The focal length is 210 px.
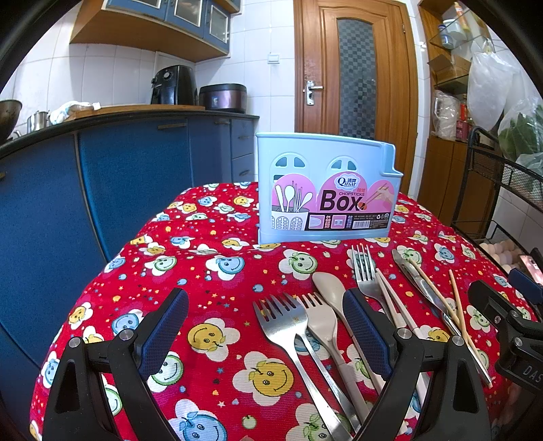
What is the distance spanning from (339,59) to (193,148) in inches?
44.41

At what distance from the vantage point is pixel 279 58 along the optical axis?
1080 mm

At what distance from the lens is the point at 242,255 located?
22.1 centimetres

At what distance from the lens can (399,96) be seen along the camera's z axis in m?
0.97

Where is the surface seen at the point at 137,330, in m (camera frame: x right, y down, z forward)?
(-0.054, 0.041, 0.068)

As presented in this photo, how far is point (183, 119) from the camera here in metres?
0.65

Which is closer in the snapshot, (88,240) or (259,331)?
(259,331)

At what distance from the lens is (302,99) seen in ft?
3.85

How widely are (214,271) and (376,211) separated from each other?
208mm

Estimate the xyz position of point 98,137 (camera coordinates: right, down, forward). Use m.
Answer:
(-0.414, -0.232, 0.350)

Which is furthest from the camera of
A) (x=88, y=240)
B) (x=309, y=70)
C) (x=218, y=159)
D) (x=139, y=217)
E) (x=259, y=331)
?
(x=309, y=70)

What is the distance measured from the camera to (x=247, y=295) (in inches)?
7.35

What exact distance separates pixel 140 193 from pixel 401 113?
5.035 feet

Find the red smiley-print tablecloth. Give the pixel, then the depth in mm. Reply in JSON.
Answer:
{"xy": [203, 237], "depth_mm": 290}

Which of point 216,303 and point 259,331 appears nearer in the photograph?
point 259,331

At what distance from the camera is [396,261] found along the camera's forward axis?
0.22m

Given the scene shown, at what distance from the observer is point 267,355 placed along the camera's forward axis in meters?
0.13

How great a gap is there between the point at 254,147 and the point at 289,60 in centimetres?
71.0
